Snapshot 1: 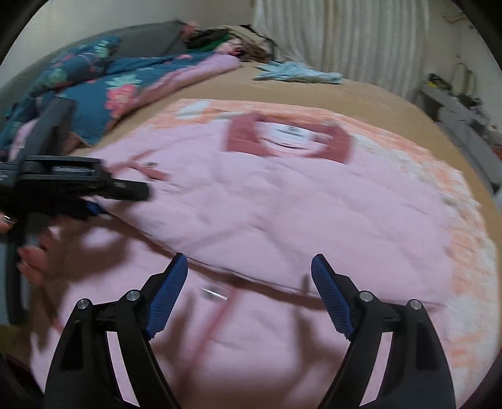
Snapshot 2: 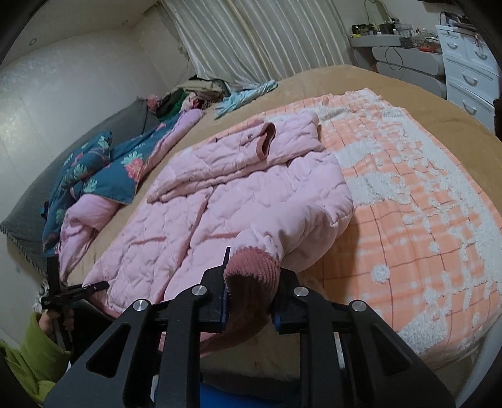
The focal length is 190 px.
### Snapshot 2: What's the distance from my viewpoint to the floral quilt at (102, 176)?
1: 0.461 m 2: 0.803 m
2

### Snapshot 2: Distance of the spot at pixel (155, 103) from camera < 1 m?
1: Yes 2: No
2

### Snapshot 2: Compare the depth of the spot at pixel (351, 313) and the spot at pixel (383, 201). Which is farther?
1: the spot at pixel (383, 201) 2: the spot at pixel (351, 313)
1

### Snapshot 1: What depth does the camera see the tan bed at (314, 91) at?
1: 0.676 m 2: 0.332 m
1

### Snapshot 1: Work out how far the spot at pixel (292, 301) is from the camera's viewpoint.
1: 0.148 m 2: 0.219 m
1

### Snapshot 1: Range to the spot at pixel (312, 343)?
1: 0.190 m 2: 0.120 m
2

